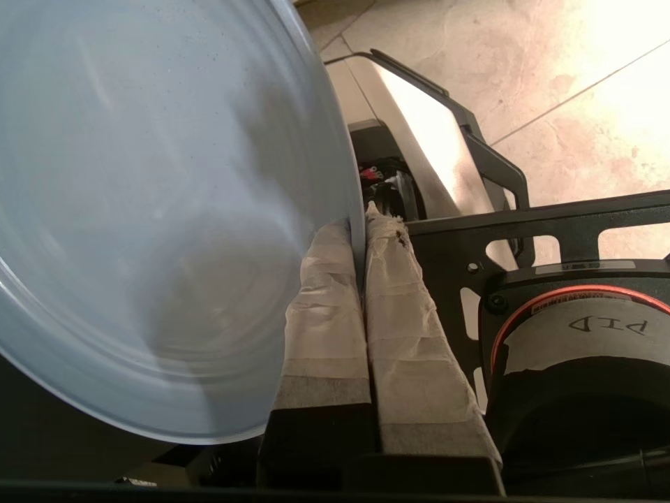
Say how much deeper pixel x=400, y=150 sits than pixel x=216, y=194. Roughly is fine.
approx. 504 mm

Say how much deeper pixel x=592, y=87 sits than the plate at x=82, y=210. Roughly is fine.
approx. 604 mm

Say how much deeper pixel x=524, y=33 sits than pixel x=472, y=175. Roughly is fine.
approx. 139 mm

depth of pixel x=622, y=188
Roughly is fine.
approx. 828 mm

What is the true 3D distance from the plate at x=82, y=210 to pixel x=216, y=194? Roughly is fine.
approx. 67 mm

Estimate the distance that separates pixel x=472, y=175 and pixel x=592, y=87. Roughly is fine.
approx. 330 mm

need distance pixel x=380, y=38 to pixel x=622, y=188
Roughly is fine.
approx. 544 mm

